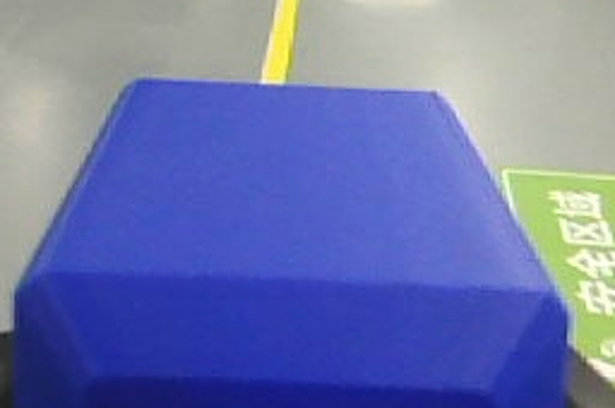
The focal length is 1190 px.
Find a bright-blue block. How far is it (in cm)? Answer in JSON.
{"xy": [284, 296], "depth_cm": 10.5}
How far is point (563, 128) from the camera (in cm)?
257.5
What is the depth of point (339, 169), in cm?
12.2
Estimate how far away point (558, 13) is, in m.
3.242
